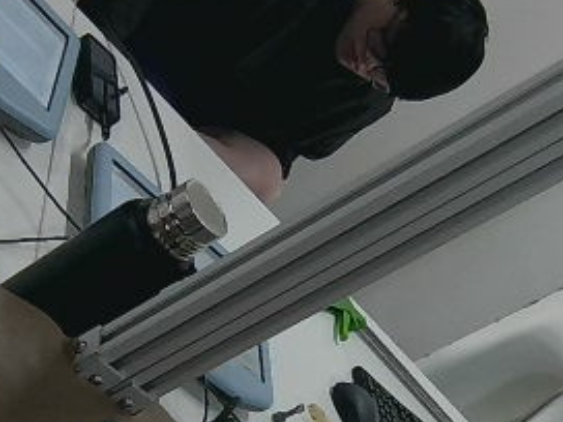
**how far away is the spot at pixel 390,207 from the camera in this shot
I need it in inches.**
About 23.3 inches from the camera.

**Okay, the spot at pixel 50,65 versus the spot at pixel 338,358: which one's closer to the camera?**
The spot at pixel 50,65 is nearer the lens.

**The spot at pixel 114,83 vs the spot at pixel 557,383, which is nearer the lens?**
Should be the spot at pixel 114,83.

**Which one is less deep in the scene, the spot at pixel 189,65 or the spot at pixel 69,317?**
It's the spot at pixel 69,317.

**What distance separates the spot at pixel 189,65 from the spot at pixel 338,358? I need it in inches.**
About 26.2 inches.

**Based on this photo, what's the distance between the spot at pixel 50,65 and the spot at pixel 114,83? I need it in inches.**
Looks like 5.7 inches.

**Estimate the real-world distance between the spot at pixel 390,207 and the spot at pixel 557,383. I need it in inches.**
Just about 90.2 inches.

